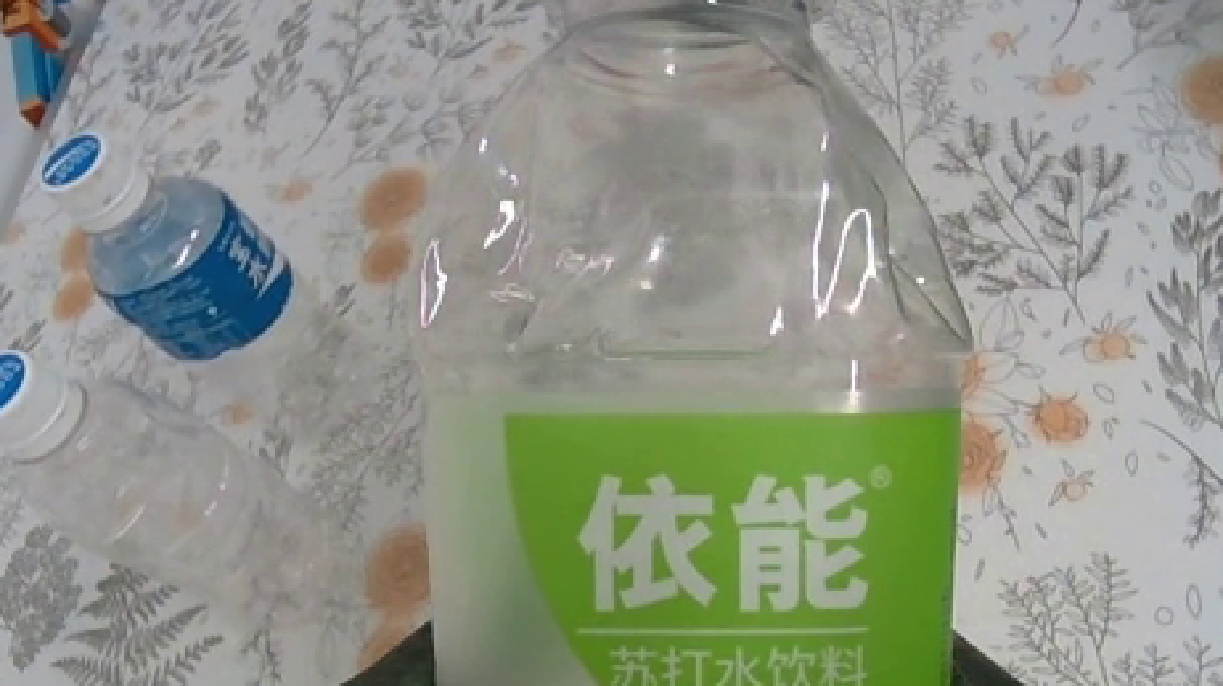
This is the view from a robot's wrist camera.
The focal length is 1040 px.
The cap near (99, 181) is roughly 3.4 cm across.
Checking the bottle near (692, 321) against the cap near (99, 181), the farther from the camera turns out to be the cap.
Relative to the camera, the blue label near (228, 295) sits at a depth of 41.2 cm.
